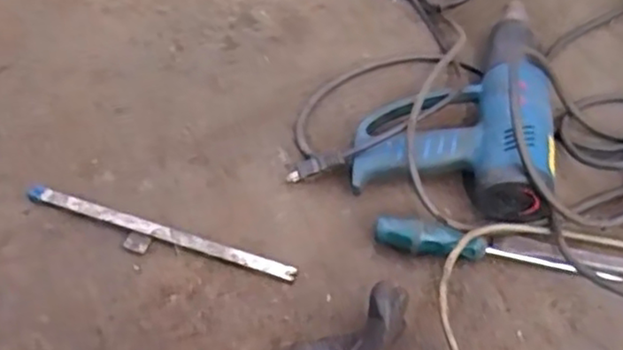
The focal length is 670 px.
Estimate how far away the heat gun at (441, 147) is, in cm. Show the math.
Opposite edges: (516, 0), (516, 221)
Real size ≈ 22.1 cm
Size in the image = 221 - 0 = 221 px
Depth = focal length * real size / size in the image = 670 * 22.1 / 221 = 67.0 cm
